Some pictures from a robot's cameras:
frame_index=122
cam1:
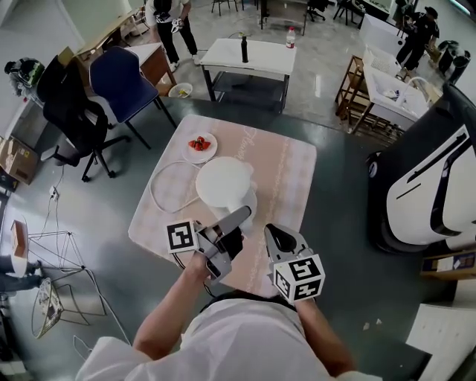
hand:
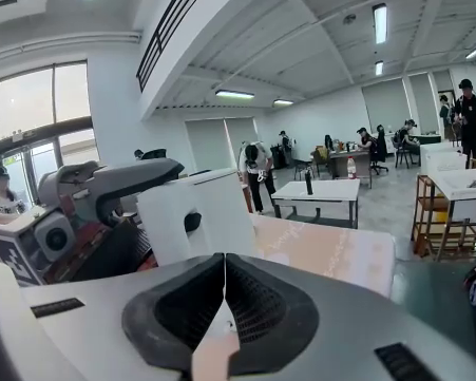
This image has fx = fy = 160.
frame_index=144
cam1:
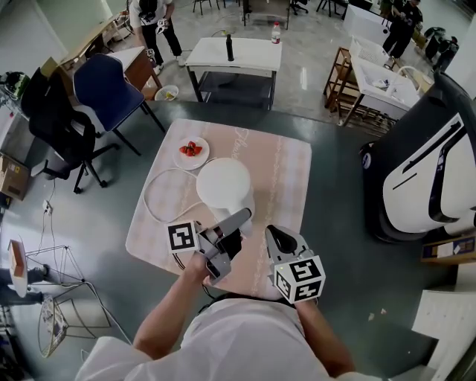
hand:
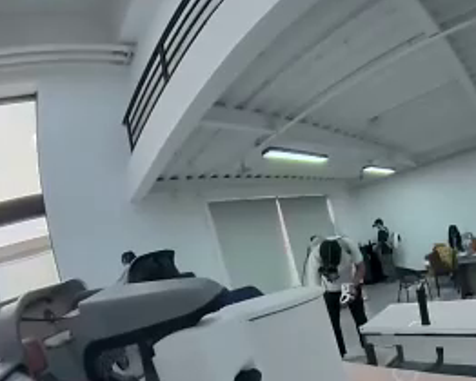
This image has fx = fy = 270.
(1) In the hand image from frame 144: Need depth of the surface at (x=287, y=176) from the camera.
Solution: 5.68 m
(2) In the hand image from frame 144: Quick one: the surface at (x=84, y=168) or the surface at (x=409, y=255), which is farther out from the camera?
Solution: the surface at (x=409, y=255)
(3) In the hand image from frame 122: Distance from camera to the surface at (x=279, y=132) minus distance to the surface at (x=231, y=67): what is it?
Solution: 3.64 m
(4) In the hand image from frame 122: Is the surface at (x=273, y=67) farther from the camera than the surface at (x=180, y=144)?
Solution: no
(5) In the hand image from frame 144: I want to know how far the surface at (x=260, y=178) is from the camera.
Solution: 5.44 m
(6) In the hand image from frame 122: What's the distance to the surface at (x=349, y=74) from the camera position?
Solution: 3.23 m
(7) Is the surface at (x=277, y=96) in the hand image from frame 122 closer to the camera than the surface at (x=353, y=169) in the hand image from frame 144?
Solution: yes
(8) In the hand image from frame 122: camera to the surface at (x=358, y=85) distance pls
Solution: 3.77 m
